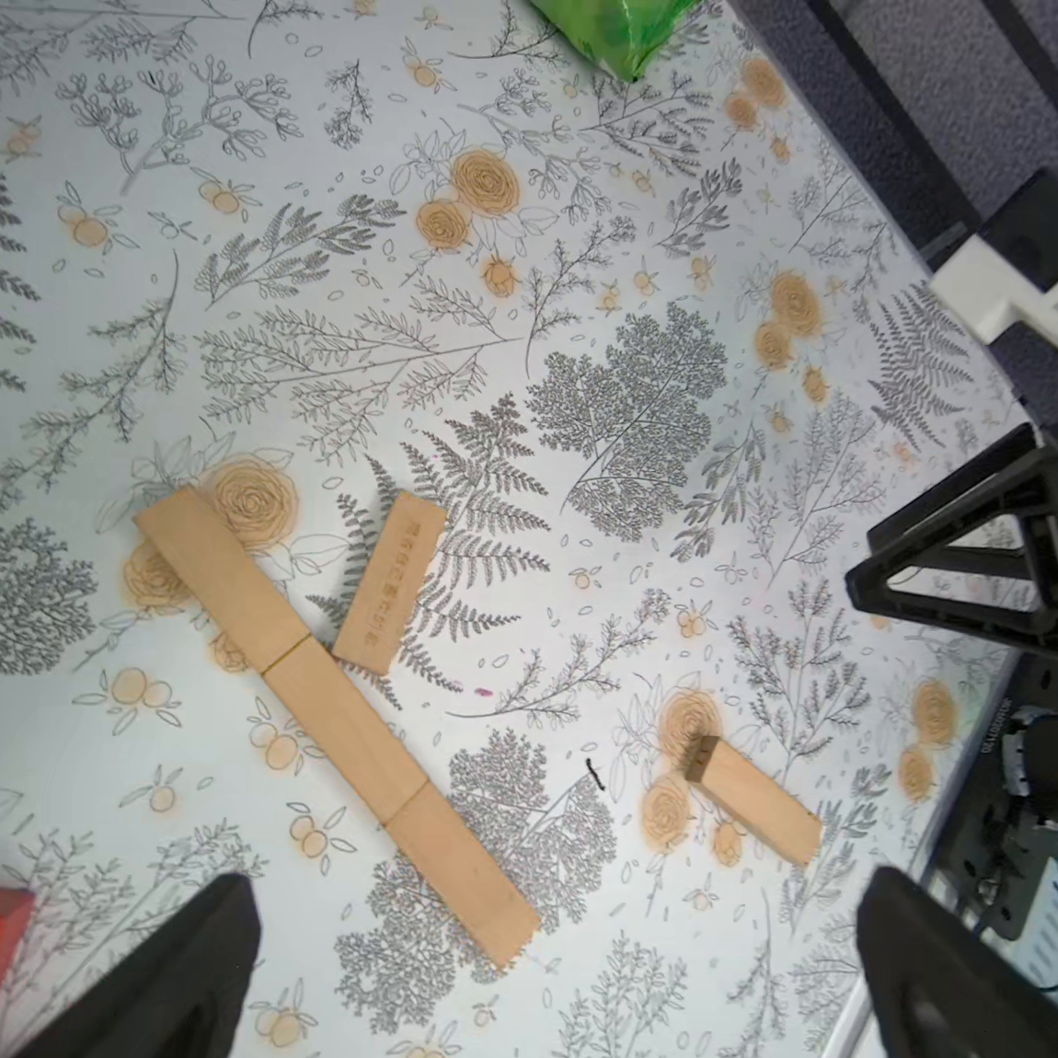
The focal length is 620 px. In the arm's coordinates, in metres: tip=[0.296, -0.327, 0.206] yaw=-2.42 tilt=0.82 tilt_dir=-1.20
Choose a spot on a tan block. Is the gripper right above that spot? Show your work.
Tan block: pixel (425, 830)
Going straight down, the gripper lands at: (400, 804)
Gap right in the picture ≈ 0.011 m
Gap up in the picture ≈ -0.009 m
Picture right, in the arm's axes = (cos(yaw), sin(yaw)) = (cos(-2.42), sin(-2.42)) = (-0.751, -0.661)
Picture up, in the arm's axes = (-sin(yaw), cos(yaw)) = (0.661, -0.751)
Move = gap right × picture right + gap up × picture up = 0.011 × (-0.751, -0.661) + (-0.009) × (0.661, -0.751) = (-0.014, -0.001) m
New position = tip + move = (0.296, -0.327) + (-0.014, -0.001) = (0.282, -0.328) m
Length of the move = √((-0.014)² + (-0.001)²) = 0.014 m
Lined up (within 0.02 m)? 0.014 < 0.02, so yes
